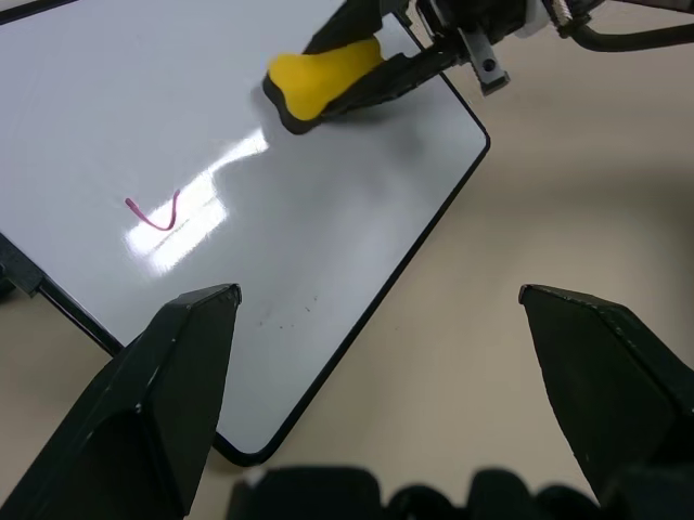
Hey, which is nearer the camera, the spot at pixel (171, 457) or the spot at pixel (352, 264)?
Should be the spot at pixel (171, 457).
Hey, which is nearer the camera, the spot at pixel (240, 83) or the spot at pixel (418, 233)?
Should be the spot at pixel (240, 83).
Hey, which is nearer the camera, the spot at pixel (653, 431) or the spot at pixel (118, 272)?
Should be the spot at pixel (653, 431).
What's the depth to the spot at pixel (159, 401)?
Estimated at 2.4 in.
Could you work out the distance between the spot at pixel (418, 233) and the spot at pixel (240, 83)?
Just about 4.8 in.
